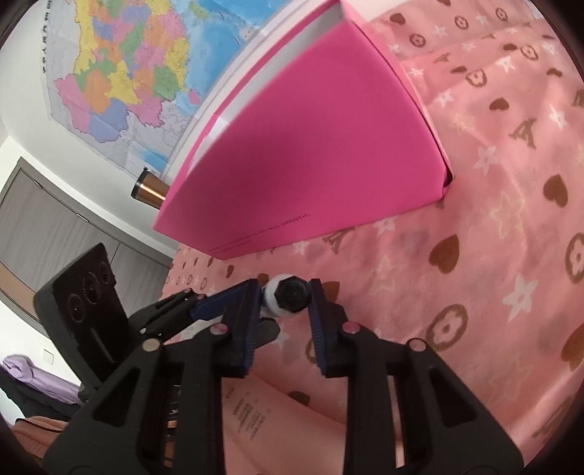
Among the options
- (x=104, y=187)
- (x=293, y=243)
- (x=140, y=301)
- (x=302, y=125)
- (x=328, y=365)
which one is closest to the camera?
(x=328, y=365)

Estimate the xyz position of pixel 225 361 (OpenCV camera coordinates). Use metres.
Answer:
(-0.020, 0.045, 0.065)

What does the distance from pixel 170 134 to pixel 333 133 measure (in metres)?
0.53

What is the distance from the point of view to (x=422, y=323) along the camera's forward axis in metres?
0.08

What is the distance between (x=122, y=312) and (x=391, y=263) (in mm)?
208

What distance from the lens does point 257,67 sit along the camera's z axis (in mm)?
263

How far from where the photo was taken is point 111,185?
2.744ft

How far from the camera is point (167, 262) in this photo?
1.40m

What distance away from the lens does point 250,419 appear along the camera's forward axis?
0.10m

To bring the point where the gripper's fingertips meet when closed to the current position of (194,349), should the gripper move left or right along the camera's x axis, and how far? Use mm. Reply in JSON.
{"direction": "left", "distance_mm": 31}

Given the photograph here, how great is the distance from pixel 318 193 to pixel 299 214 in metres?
0.03

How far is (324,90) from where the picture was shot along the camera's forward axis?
0.07 metres

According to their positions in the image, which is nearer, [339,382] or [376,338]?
[376,338]

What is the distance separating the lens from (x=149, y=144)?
51.7 cm

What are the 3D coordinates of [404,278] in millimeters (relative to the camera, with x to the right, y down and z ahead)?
(64, 26, 103)

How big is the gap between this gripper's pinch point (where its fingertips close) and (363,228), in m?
0.07

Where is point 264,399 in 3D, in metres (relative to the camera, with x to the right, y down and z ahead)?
(-0.011, 0.101, 0.105)

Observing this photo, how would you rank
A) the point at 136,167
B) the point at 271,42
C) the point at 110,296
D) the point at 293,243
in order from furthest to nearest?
the point at 136,167, the point at 271,42, the point at 293,243, the point at 110,296

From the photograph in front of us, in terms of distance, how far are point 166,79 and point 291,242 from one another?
413 millimetres

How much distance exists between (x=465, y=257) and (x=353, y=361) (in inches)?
2.80

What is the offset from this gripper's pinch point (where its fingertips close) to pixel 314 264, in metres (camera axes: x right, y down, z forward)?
(0.022, -0.011, 0.035)

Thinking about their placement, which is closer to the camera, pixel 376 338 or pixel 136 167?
pixel 376 338

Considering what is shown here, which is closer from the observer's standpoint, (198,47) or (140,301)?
(198,47)

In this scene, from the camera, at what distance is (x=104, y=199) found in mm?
1005

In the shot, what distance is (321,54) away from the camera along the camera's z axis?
56mm

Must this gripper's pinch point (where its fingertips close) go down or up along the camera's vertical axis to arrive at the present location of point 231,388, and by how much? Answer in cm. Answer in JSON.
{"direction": "down", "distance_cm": 7.0}

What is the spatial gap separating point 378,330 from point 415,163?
85 millimetres
